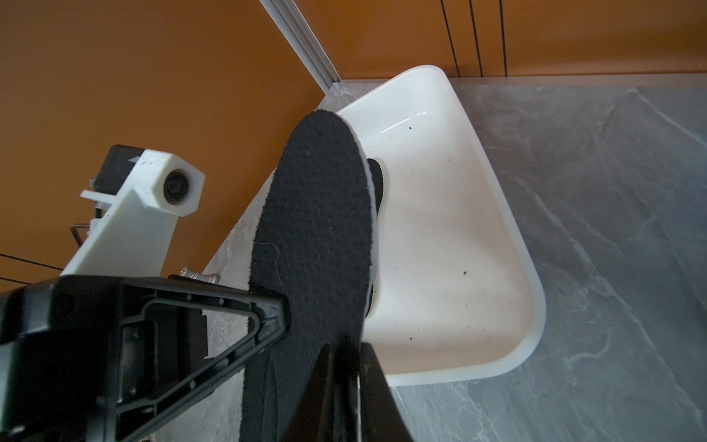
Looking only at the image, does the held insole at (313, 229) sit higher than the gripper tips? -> Yes.
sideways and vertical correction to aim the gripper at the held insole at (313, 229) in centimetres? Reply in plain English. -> Approximately 2 centimeters left and 3 centimeters up.
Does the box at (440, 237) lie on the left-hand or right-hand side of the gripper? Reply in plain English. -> Hmm, right.
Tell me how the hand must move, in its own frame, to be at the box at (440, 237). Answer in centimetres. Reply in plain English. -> Go 11 centimeters right, 7 centimeters down and 19 centimeters forward.
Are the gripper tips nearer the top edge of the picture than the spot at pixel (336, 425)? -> Yes.
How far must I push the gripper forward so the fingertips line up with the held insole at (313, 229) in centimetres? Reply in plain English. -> Approximately 4 centimeters.
